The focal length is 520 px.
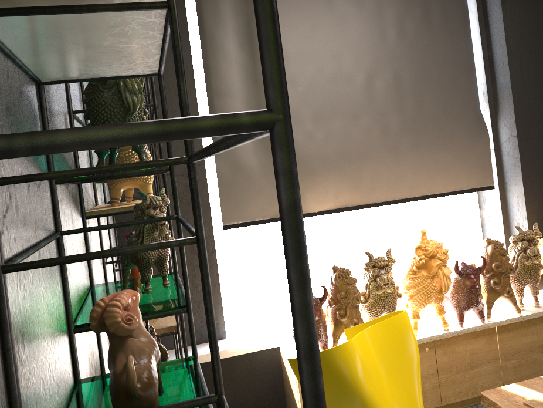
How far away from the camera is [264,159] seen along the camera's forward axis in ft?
12.0

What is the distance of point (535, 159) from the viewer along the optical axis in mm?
3920

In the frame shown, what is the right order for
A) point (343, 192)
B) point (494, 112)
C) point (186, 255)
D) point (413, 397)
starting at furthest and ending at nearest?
point (494, 112), point (343, 192), point (186, 255), point (413, 397)

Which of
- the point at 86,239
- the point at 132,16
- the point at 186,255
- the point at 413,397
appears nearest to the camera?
the point at 132,16

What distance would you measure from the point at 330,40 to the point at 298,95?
485mm

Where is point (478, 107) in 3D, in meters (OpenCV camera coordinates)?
(1.64, -0.76, 4.06)

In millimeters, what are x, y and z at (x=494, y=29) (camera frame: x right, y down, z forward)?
(1720, -1349, 3920)

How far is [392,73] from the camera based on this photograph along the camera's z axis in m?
3.85

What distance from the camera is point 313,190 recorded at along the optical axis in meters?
3.71

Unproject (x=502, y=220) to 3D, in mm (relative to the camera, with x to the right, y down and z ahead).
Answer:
(1832, 128, 4122)

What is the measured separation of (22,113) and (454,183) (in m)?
3.59

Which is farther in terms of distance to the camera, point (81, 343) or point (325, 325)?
point (325, 325)

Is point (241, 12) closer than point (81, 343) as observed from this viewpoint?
No

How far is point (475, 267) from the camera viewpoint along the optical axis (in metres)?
3.32

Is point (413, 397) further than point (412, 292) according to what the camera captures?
No

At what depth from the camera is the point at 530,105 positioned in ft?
12.8

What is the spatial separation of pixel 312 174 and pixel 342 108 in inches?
21.3

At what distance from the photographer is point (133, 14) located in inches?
29.5

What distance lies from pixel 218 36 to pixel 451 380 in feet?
8.95

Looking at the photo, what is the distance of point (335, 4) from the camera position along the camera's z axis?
12.2ft

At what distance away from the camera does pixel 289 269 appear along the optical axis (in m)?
0.26

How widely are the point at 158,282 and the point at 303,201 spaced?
87.8 inches

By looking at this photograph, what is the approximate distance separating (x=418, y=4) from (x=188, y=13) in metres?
1.75
